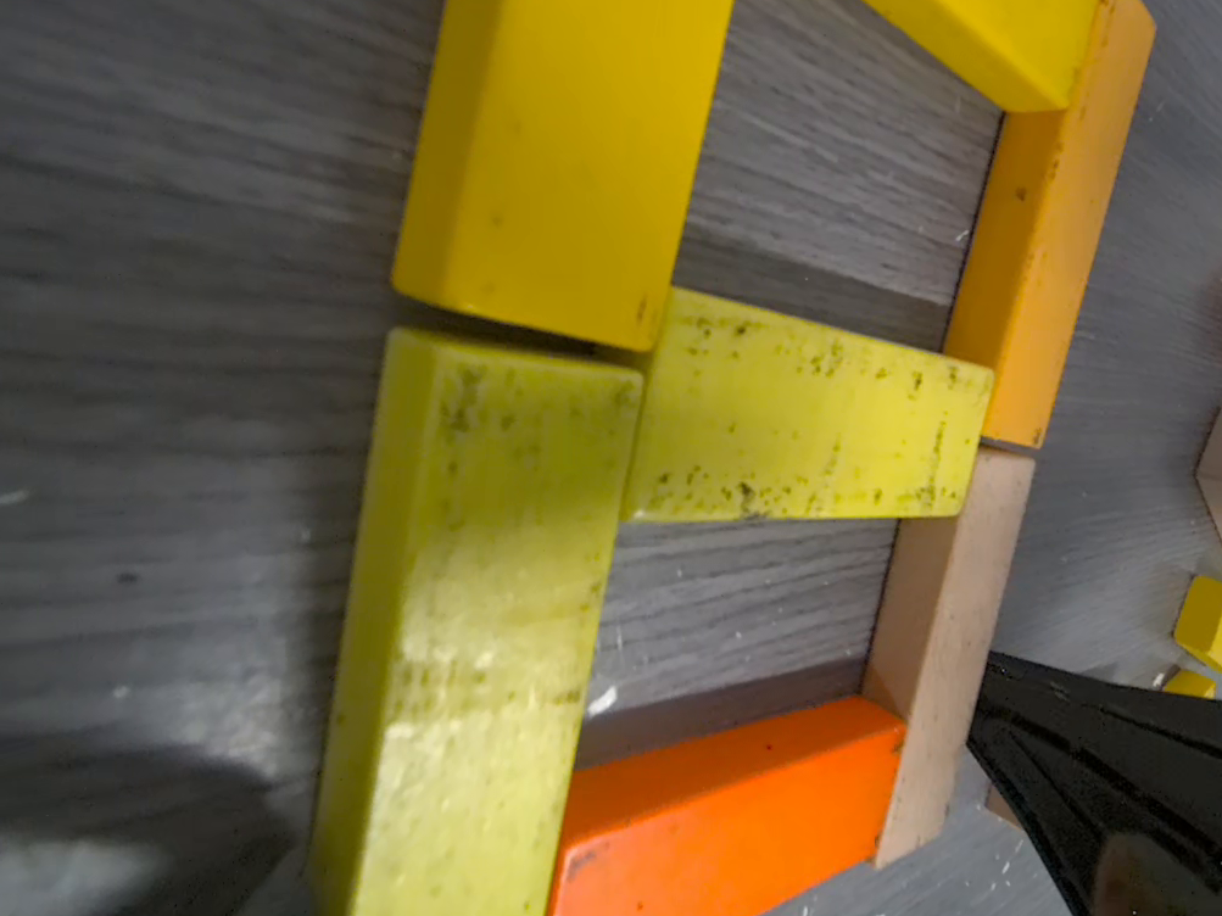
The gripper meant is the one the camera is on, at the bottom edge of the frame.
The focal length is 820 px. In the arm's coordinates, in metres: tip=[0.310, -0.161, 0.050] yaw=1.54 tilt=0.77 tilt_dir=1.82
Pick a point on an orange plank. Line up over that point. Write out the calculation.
Orange plank: pixel (704, 830)
Going straight down, the gripper lands at: (568, 793)
Offset right in the picture: about 0.026 m
Offset up in the picture: about -0.020 m
Picture right, in the arm's axes = (cos(yaw), sin(yaw)) = (cos(1.54), sin(1.54)) = (0.031, 1.000)
Picture up, in the arm's axes = (-sin(yaw), cos(yaw)) = (-1.000, 0.031)
Move = offset right * picture right + offset up * picture up = 0.026 * (0.031, 1.000) + (-0.020) * (-1.000, 0.031) = (0.021, 0.025) m
Target = tip + move = (0.310, -0.161) + (0.021, 0.025) = (0.331, -0.136) m
Distance to move = sqrt(0.021^2 + 0.025^2) = 0.033 m
Lined up to begin with (within 0.02 m)? 0.033 >= 0.02, so no
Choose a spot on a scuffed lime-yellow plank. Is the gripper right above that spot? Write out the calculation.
Scuffed lime-yellow plank: pixel (502, 443)
Going straight down, the gripper lands at: (568, 793)
Offset right in the picture: about -0.008 m
Offset up in the picture: about 0.049 m
Picture right, in the arm's axes = (cos(yaw), sin(yaw)) = (cos(1.54), sin(1.54)) = (0.031, 1.000)
Picture up, in the arm's axes = (-sin(yaw), cos(yaw)) = (-1.000, 0.031)
Move = offset right * picture right + offset up * picture up = -0.008 * (0.031, 1.000) + 0.049 * (-1.000, 0.031) = (-0.049, -0.006) m
Target = tip + move = (0.310, -0.161) + (-0.049, -0.006) = (0.261, -0.167) m
Distance to move = sqrt((-0.049)^2 + (-0.006)^2) = 0.049 m
Lined up (within 0.02 m)? 0.049 >= 0.02, so no
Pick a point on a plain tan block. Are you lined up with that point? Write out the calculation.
Plain tan block: pixel (948, 570)
Going straight down, the gripper lands at: (568, 793)
Offset right in the picture: about 0.095 m
Offset up in the picture: about 0.001 m
Picture right, in the arm's axes = (cos(yaw), sin(yaw)) = (cos(1.54), sin(1.54)) = (0.031, 1.000)
Picture up, in the arm's axes = (-sin(yaw), cos(yaw)) = (-1.000, 0.031)
Move = offset right * picture right + offset up * picture up = 0.095 * (0.031, 1.000) + 0.001 * (-1.000, 0.031) = (0.002, 0.095) m
Target = tip + move = (0.310, -0.161) + (0.002, 0.095) = (0.312, -0.066) m
Distance to move = sqrt(0.002^2 + 0.095^2) = 0.095 m
Lined up (within 0.02 m)? 0.095 >= 0.02, so no
